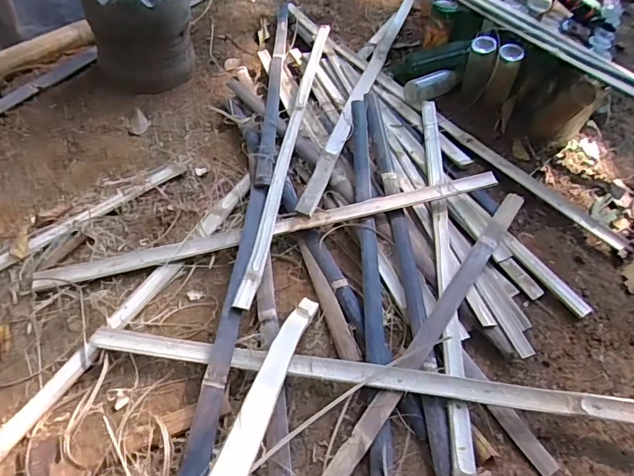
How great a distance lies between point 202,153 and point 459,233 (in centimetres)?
59.4

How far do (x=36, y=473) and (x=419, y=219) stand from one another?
75.3 cm

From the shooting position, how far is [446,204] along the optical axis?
977 mm

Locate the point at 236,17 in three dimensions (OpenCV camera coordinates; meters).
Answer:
(-0.255, -0.701, 1.490)

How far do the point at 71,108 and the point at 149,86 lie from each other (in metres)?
0.191

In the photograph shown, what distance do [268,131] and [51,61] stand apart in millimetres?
658

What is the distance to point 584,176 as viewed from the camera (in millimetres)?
1152

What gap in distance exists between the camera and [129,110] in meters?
1.139

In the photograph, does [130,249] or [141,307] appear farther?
[130,249]

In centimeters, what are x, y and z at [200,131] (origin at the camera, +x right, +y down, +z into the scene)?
(-28.2, -25.7, 113.5)

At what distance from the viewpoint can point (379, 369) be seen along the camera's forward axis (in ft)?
2.356

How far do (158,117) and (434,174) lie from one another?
675 millimetres

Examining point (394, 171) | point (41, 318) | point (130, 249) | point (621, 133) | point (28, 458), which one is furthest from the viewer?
point (621, 133)

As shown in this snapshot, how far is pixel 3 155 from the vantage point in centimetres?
100.2

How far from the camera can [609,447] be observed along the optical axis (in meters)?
0.727

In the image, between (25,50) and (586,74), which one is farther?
(25,50)

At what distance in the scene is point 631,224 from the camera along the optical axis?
1.057 meters

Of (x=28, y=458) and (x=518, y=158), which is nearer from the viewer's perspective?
(x=28, y=458)

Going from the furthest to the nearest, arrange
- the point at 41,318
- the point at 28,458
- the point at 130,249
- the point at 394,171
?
the point at 394,171
the point at 130,249
the point at 41,318
the point at 28,458

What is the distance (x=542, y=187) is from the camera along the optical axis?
109.1 centimetres

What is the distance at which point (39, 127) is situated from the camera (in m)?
1.081

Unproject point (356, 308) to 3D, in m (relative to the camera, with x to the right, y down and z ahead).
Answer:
(0.068, 0.123, 0.815)

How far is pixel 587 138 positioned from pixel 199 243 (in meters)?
1.025
